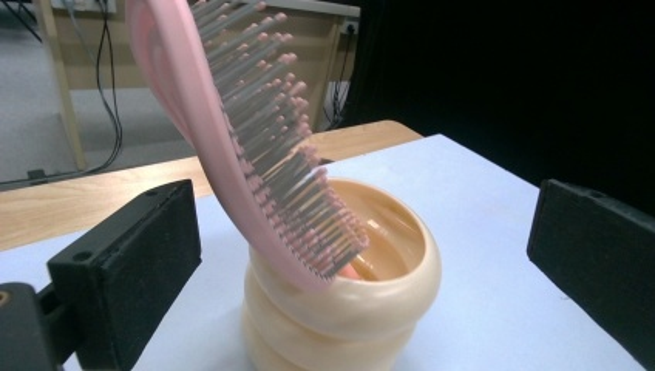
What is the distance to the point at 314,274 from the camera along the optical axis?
0.369ft

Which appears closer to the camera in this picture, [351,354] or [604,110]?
[351,354]

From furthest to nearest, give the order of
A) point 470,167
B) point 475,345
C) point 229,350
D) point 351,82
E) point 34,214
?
point 351,82
point 470,167
point 34,214
point 475,345
point 229,350

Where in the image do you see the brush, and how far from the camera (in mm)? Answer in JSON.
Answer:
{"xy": [255, 146], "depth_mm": 79}

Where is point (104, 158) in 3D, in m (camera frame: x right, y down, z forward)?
(-0.945, -0.116, 1.411)

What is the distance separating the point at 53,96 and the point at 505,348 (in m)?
2.28

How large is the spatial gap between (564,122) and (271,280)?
1.14 metres

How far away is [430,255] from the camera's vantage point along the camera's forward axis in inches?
6.69

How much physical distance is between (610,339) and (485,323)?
0.376 ft

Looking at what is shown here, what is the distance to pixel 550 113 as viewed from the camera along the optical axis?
3.312 ft

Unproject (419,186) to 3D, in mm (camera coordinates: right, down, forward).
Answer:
(115, 1, 420)

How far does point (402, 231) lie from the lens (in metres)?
0.20

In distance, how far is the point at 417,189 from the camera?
0.41 meters

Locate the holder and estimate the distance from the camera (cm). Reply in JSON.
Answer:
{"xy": [340, 308], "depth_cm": 14.3}

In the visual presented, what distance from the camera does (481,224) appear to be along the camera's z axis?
37.7cm

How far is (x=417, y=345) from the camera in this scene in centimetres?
23.8

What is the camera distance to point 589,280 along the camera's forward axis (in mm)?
78

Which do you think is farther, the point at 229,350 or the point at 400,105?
the point at 400,105

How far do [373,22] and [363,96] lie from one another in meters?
0.30
